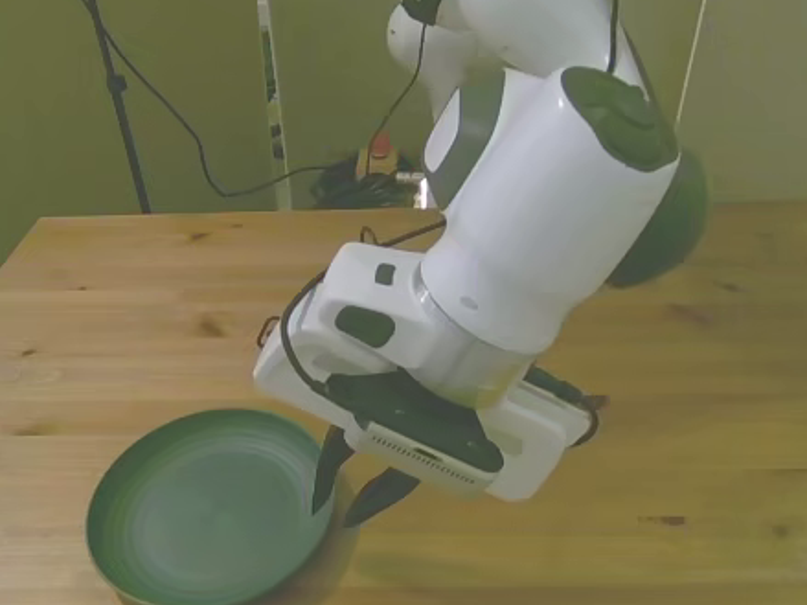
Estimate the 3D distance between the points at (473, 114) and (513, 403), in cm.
17.0
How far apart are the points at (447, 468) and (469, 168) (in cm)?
19.4
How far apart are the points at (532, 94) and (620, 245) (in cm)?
8.6
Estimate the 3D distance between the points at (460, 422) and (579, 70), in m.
0.217
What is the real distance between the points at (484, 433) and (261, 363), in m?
0.143
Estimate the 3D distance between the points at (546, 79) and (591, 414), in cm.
20.8
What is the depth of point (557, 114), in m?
0.329
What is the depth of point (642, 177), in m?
0.324
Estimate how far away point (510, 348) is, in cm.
37.8
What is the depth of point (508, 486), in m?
0.458
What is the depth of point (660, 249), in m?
0.430
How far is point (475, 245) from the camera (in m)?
0.361
